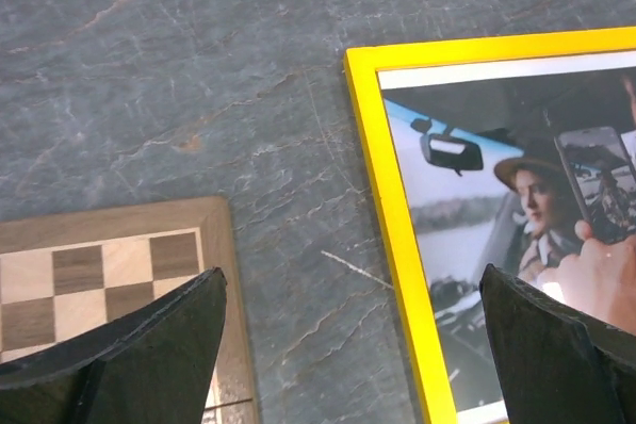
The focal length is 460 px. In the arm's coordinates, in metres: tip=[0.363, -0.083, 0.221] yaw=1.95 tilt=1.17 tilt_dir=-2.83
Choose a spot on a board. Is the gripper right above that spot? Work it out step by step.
Board: pixel (13, 284)
Spot straight below the gripper: (317, 326)
Offset right in the image ≈ -0.199 m
Offset up in the image ≈ 0.023 m
Image right, in the arm's axes = (cos(yaw), sin(yaw)) = (cos(1.95), sin(1.95)) = (-0.370, 0.929)
Image up, in the arm's axes = (-sin(yaw), cos(yaw)) = (-0.929, -0.370)
Move = offset right × image right + offset up × image up = -0.199 × (-0.370, 0.929) + 0.023 × (-0.929, -0.370) = (0.052, -0.193) m
Goal = tip + move = (0.363, -0.083) + (0.052, -0.193) = (0.415, -0.276) m
Length of the move = √(0.052² + (-0.193)²) = 0.200 m
Lined up (within 0.02 m)? 0.200 ≥ 0.02, so no
